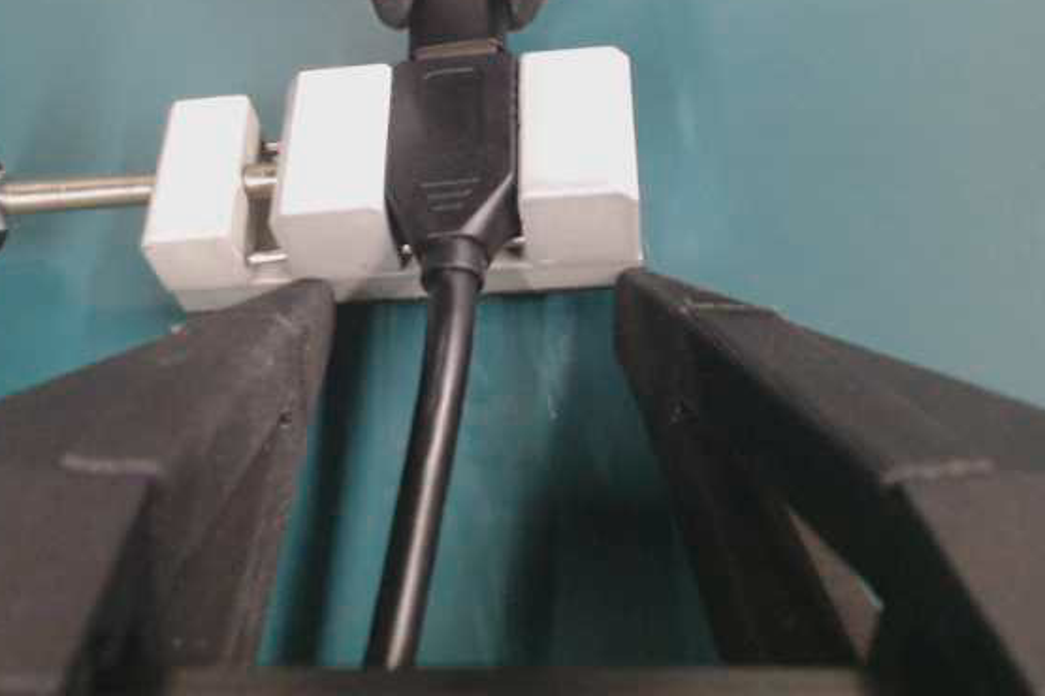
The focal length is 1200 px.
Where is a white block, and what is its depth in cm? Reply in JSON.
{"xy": [196, 243], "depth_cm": 15.1}
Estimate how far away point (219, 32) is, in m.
0.209
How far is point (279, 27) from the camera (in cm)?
20.7
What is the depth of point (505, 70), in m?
0.167
